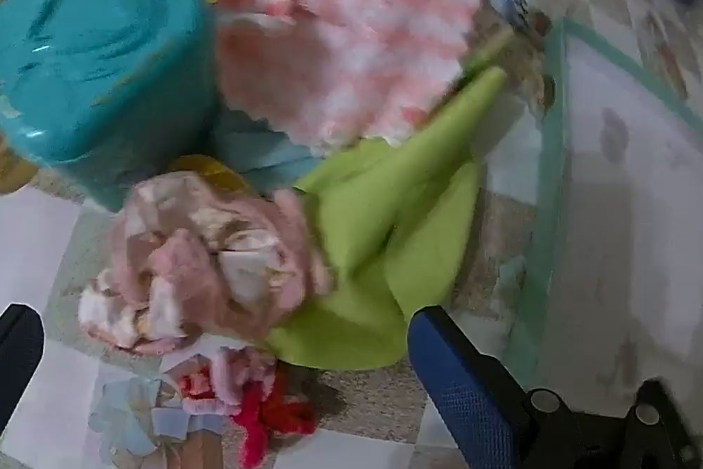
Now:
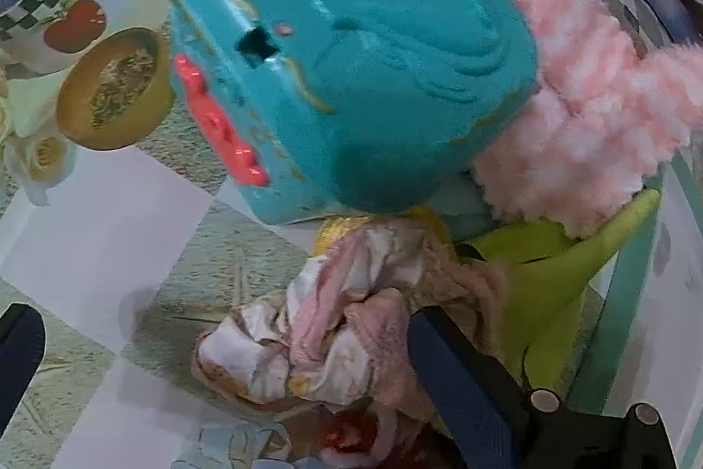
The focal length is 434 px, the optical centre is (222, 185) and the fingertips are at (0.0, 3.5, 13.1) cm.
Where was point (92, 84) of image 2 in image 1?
out of view
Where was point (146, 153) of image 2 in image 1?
[34, 187]
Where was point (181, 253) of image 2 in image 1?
[65, 249]
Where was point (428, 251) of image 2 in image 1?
[193, 192]
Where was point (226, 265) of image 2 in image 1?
[98, 252]
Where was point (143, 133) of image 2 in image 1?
[31, 175]
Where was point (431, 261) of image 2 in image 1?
[198, 199]
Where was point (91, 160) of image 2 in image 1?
[1, 202]
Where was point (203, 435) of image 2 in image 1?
[106, 389]
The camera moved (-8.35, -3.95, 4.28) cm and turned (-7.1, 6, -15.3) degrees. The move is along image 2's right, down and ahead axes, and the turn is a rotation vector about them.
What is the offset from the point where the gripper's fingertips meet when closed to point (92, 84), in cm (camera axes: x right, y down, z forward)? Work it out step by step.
In image 1: out of view, so can't triangulate
Estimated depth ≈ 15.1 cm
Right of the camera ≈ -4.8 cm
Down from the camera ≈ -3.7 cm
Offset = (right, down, depth) - fingertips = (-4.8, -3.7, 15.1) - (0.0, 3.5, 13.1) = (-4.8, -7.2, 2.0) cm
Between the fingers? no
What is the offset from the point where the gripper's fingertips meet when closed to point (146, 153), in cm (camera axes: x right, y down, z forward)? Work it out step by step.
In image 1: (34, 187)
Lens distortion: too large to triangulate
Estimated depth ≈ 15.0 cm
Right of the camera = (x - centre x) × depth / focal length = (146 - 222) × 15.0 / 434 = -2.6 cm
Down from the camera = (y - centre y) × depth / focal length = (153 - 185) × 15.0 / 434 = -1.1 cm
Offset = (right, down, depth) - fingertips = (-2.6, -1.1, 15.0) - (0.0, 3.5, 13.1) = (-2.6, -4.6, 1.9) cm
Between the fingers? no
